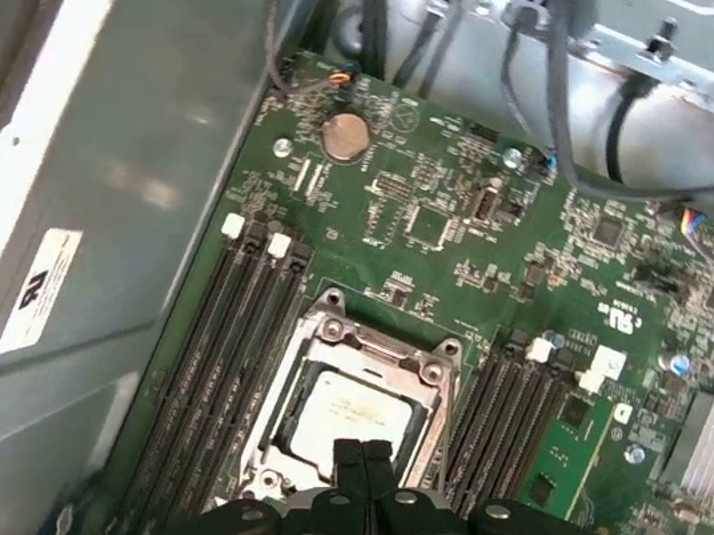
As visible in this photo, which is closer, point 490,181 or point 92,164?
point 92,164

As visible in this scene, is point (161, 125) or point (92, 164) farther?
point (161, 125)

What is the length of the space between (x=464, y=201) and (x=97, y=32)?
17.7cm

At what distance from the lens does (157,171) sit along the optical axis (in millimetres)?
158

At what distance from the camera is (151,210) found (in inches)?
6.54

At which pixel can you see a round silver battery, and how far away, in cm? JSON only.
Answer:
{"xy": [347, 135], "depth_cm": 22.5}

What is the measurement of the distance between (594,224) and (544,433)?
0.093 m

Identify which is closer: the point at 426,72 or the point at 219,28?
the point at 219,28

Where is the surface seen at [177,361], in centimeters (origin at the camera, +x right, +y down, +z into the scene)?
(-7.7, 4.0, 22.3)

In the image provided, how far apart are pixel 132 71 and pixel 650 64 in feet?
0.480

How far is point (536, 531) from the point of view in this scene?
0.328ft

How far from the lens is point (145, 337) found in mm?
212

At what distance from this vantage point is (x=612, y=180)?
235 mm

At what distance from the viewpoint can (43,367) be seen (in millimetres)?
136

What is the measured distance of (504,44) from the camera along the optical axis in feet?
0.818

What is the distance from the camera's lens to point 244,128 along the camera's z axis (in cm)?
22.5

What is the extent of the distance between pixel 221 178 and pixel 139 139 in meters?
0.086

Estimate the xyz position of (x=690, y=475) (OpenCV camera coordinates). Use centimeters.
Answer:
(14.0, 8.7, 22.8)
